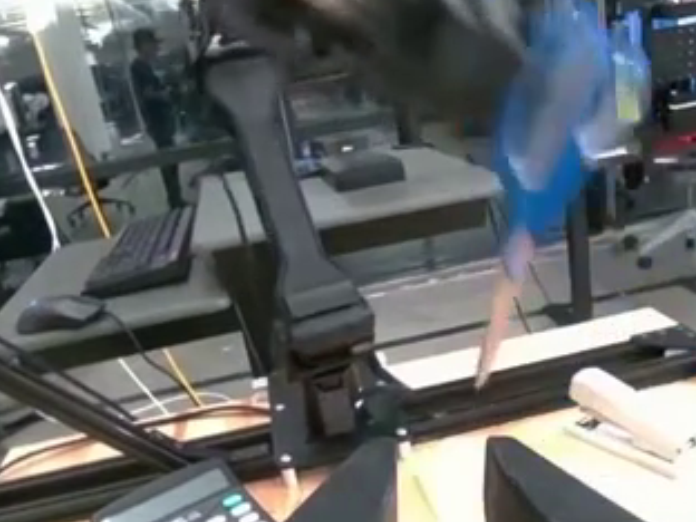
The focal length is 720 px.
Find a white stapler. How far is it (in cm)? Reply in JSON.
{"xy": [621, 427], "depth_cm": 61.2}
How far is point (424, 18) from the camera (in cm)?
30.5
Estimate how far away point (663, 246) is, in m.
3.528
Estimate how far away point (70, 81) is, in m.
3.397
